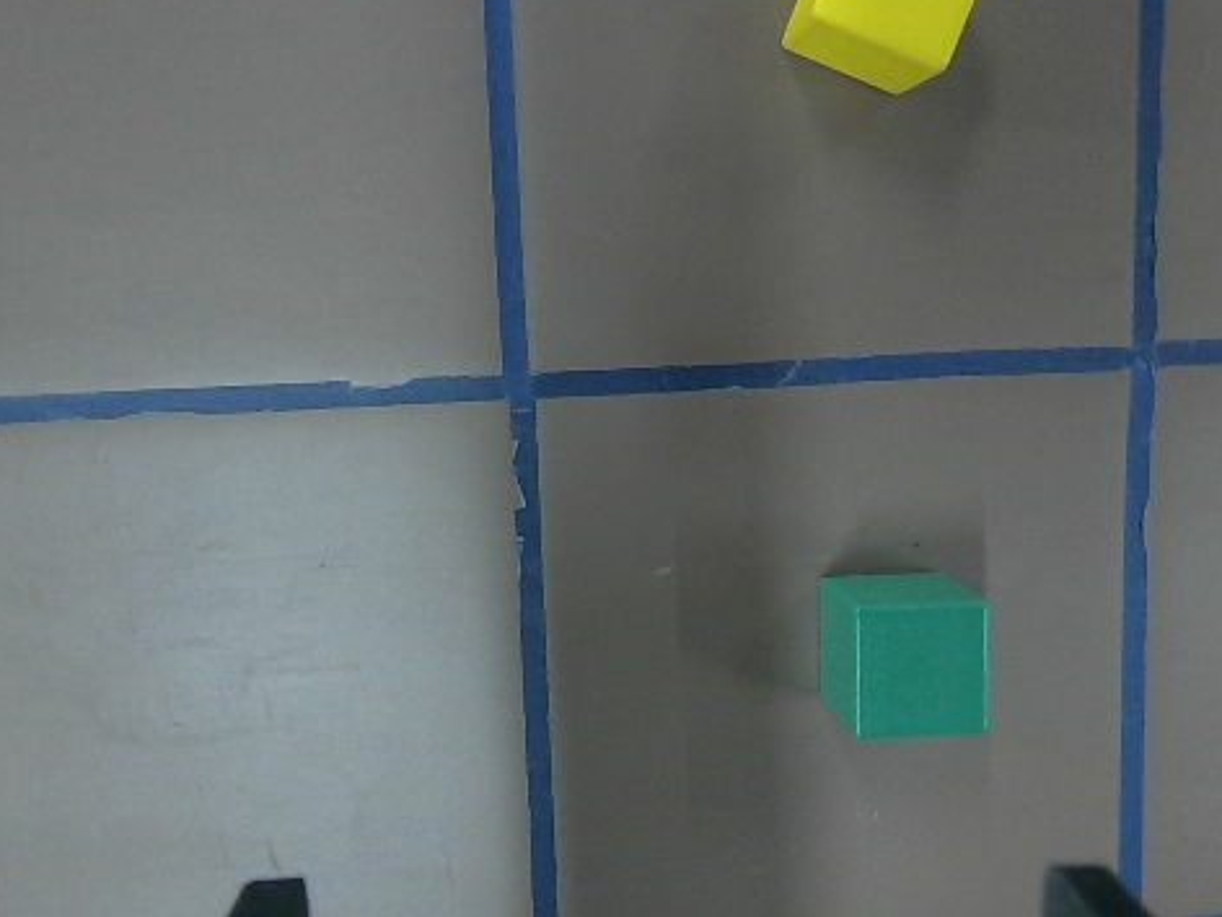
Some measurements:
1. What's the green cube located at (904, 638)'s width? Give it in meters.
roughly 0.060 meters
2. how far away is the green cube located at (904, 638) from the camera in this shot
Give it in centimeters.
roughly 41.8 centimeters
